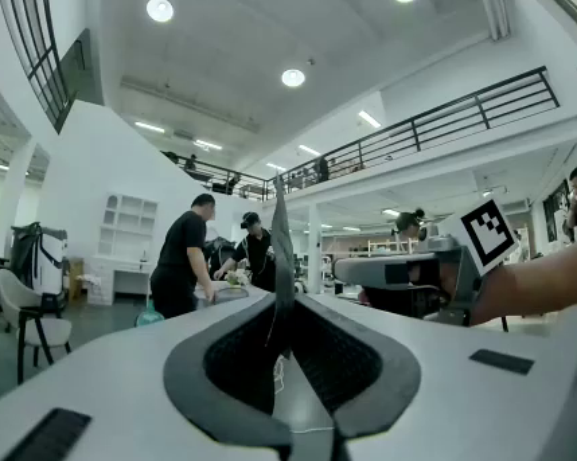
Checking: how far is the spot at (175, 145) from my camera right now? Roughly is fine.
9.3 meters

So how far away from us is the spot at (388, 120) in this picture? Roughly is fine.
4.7 meters

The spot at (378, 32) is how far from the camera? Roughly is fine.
3.6 meters

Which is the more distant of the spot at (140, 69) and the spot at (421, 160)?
the spot at (140, 69)

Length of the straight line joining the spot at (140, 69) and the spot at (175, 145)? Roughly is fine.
4.8 meters

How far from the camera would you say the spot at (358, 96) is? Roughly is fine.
5.4 meters

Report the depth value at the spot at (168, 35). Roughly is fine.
3.7 meters

